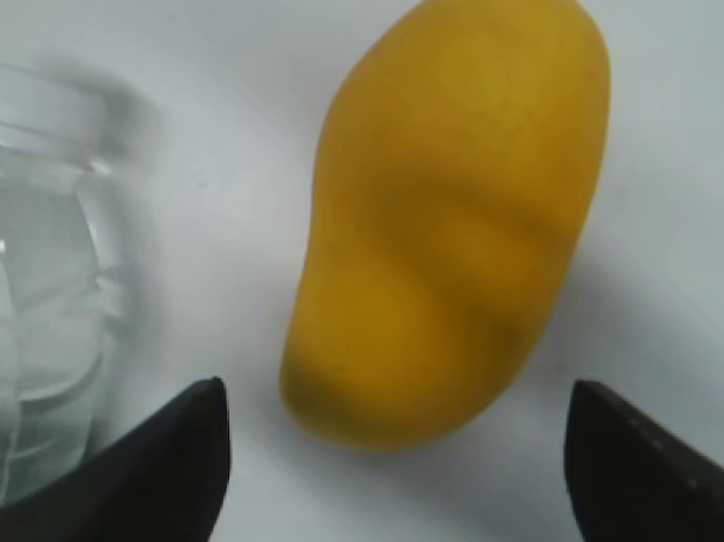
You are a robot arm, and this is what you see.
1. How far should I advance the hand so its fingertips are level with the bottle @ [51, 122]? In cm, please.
7.5 cm
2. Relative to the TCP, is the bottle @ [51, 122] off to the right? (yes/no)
no
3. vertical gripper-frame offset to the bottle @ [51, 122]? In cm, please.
up by 5.0 cm
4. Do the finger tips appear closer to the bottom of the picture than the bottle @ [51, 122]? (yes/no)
yes
